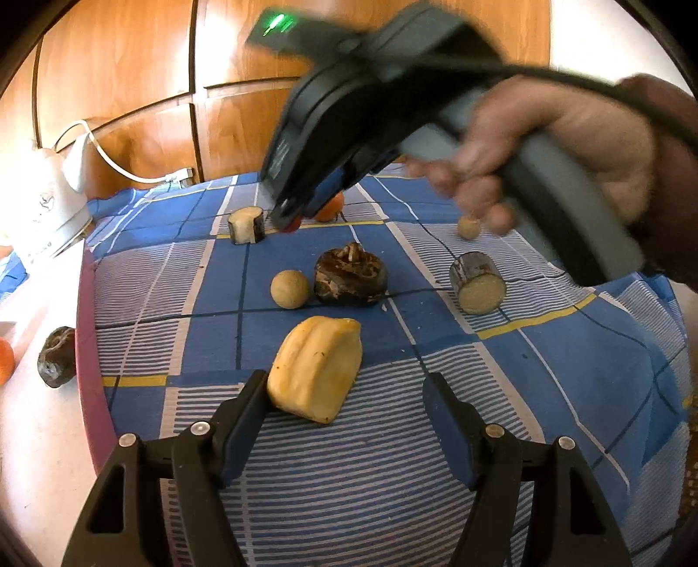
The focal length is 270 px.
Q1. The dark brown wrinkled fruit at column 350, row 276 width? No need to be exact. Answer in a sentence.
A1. A grasp on the dark brown wrinkled fruit at column 350, row 276 requires a jaw opening of about 4 centimetres.

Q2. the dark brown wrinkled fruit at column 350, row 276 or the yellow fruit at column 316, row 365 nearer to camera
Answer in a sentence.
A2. In the depth comparison of the dark brown wrinkled fruit at column 350, row 276 and the yellow fruit at column 316, row 365, the closer one is the yellow fruit.

